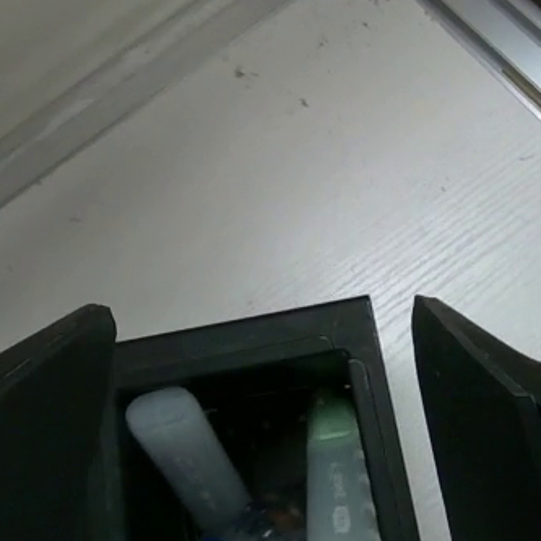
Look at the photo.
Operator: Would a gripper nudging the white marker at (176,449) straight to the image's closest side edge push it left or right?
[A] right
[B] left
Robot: B
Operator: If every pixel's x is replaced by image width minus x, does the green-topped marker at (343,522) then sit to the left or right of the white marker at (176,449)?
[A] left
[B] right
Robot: A
